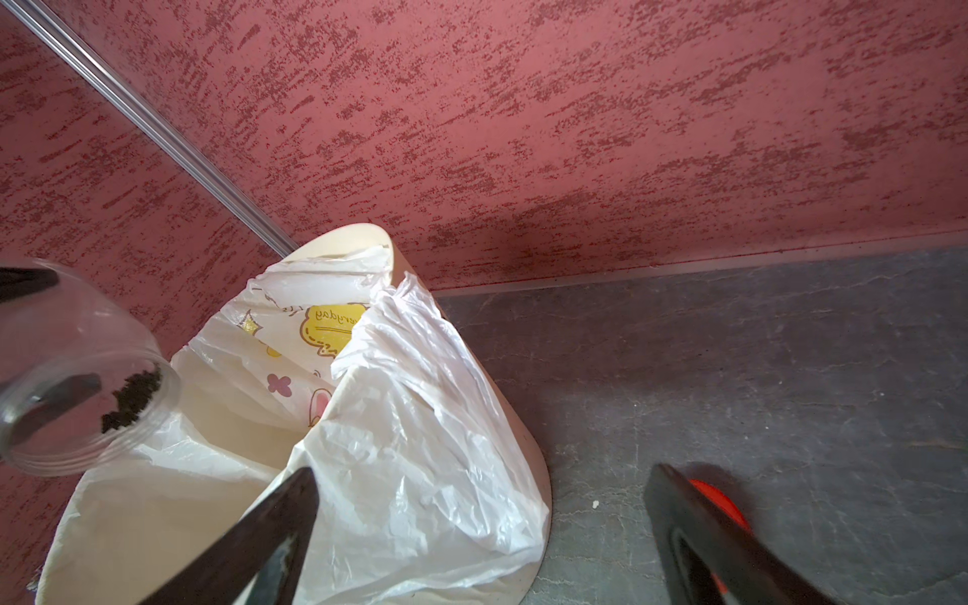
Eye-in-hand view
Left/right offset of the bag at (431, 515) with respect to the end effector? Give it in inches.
Left 0.9 in.
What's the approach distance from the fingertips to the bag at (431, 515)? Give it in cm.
About 3.8 cm.
